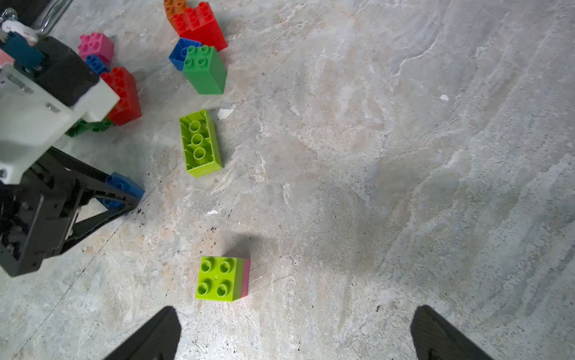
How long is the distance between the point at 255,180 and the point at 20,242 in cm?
18.3

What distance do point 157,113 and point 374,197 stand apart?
27.4cm

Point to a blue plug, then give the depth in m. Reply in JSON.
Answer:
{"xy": [22, 49], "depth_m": 0.160}

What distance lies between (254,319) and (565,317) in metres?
0.260

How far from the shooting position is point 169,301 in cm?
23.0

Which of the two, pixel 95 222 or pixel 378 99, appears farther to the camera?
pixel 378 99

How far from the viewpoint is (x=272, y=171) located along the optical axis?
259 mm

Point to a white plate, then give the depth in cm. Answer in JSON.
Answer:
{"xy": [38, 109], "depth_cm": 16.6}

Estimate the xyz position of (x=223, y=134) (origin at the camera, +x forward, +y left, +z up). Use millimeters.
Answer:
(281, 75, 50)

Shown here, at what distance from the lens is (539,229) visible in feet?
0.693

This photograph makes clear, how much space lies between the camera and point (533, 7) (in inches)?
11.26

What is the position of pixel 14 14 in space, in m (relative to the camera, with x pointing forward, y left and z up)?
(0.360, 0.404, 0.227)

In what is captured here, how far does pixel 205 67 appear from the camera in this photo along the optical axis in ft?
0.876

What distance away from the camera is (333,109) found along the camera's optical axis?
0.898ft

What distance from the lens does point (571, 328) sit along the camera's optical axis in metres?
0.187

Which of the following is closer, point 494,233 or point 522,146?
point 494,233

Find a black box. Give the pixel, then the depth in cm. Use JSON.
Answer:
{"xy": [66, 71], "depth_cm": 17.2}

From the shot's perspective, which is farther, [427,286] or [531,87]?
[531,87]

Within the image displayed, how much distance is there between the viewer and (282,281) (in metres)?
0.224

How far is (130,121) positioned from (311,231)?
10.18 inches
